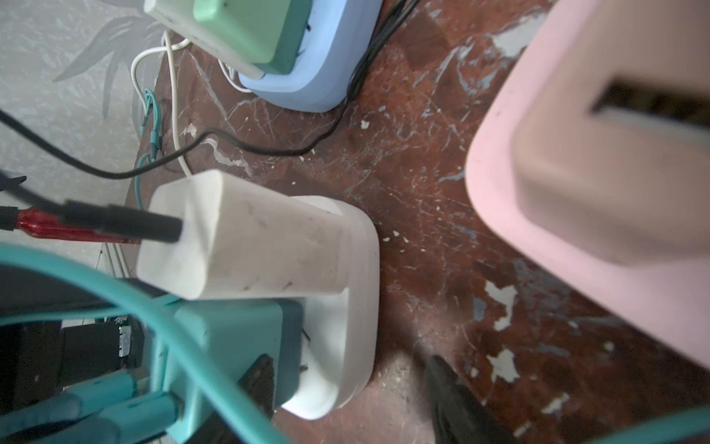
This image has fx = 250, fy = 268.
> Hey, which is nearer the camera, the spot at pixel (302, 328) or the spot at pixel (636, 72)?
spot at pixel (636, 72)
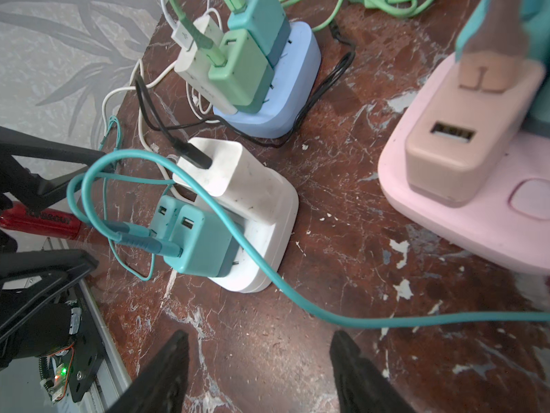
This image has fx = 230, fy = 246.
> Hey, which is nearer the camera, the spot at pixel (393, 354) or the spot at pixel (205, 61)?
spot at pixel (393, 354)
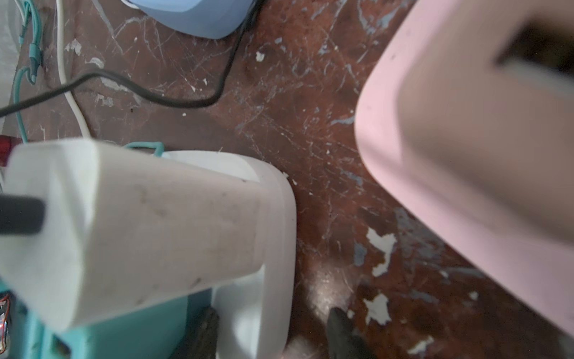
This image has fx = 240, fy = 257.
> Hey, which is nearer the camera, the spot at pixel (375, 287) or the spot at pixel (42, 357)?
spot at pixel (42, 357)
